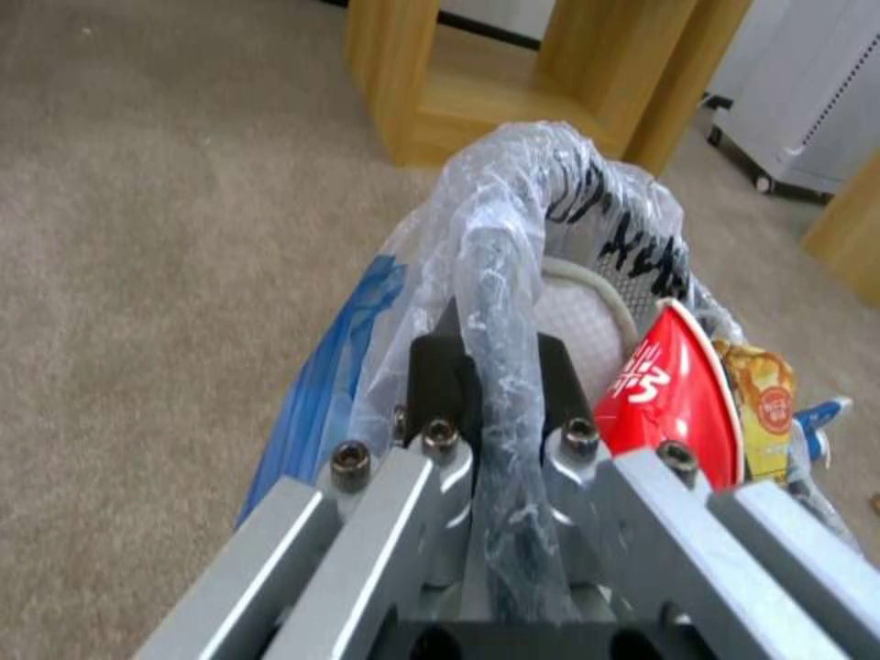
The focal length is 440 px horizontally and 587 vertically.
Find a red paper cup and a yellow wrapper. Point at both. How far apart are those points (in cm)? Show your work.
Red paper cup: at (670, 395), depth ≈ 14.9 cm
Yellow wrapper: at (762, 377), depth ≈ 19.7 cm
Difference in the image plane ≈ 6.7 cm
Depth difference = 19.7 - 14.9 = 4.8 cm
Total distance = √(difference in the image plane² + depth difference²) = √(6.7² + 4.8²) = 8.2 cm
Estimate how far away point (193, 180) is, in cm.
60.9
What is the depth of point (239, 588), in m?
0.064
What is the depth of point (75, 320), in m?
0.436
